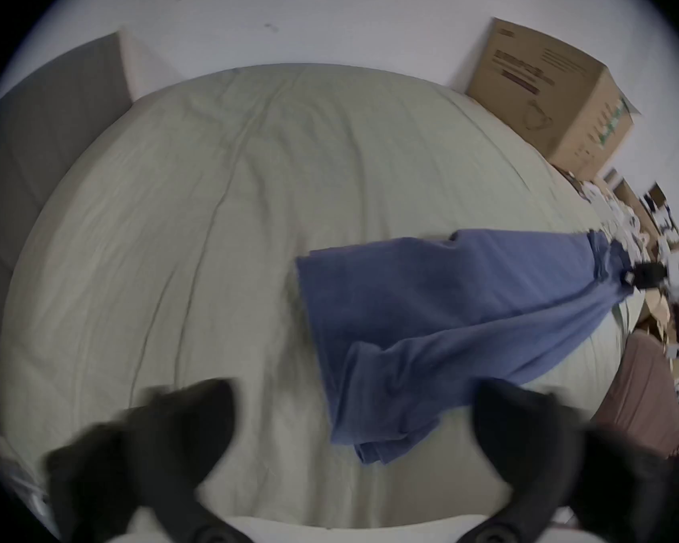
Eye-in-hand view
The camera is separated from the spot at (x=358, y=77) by 527 mm.
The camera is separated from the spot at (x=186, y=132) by 278 mm.
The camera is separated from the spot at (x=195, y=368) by 126 mm.
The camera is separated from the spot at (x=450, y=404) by 117 mm.
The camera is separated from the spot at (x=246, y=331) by 144 mm.
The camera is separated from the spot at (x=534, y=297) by 183 mm.
